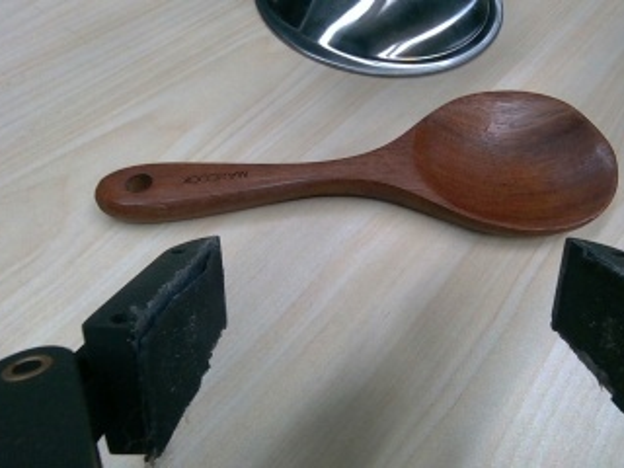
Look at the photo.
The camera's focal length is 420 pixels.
Query: Depth to point (94, 151), please.
a: 10.4 cm b: 19.2 cm
Result: b
Query: Estimate the extra distance from the camera to point (324, 41) compared with point (92, 168).
a: 3.4 cm b: 9.0 cm c: 5.6 cm
Result: a
Query: Point (69, 153) and point (47, 299): which is further from the camera?
a: point (47, 299) b: point (69, 153)
Result: b
Query: need distance point (400, 338) to point (69, 153)
a: 15.9 cm b: 4.4 cm c: 6.8 cm d: 10.4 cm
Result: a
Query: Find the depth of point (400, 338).
a: 7.5 cm b: 15.1 cm
Result: b
Query: What distance is point (110, 174) from the camera at?
a: 9.2 cm b: 59.2 cm c: 31.8 cm d: 17.1 cm
Result: d
